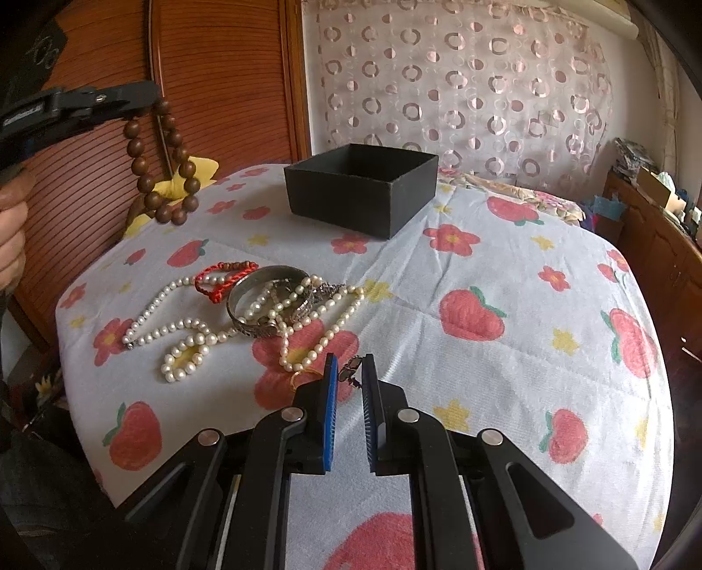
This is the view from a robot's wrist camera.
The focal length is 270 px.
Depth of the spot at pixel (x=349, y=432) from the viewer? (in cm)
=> 12.2 centimeters
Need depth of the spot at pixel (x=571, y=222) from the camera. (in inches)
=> 32.3 inches
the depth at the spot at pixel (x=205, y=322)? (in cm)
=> 18.0 centimeters
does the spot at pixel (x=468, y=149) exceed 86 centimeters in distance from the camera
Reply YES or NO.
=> YES
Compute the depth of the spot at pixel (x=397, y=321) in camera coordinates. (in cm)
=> 17.4 centimeters
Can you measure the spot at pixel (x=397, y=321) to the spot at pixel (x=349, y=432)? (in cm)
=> 8.0 centimeters
